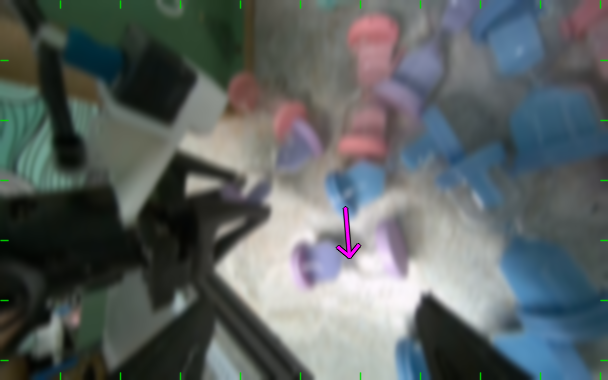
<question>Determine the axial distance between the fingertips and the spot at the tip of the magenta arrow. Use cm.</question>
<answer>7.7</answer>
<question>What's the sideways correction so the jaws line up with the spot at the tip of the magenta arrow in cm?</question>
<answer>3.3 right</answer>
